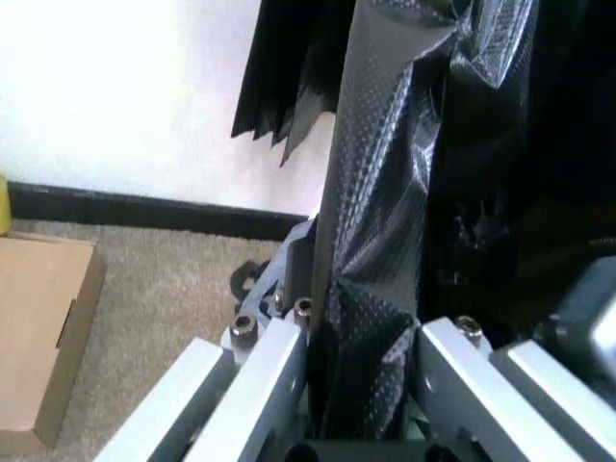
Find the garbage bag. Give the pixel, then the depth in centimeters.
(x=385, y=212), 8.5 centimeters

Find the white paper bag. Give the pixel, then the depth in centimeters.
I don't see any white paper bag in this image.

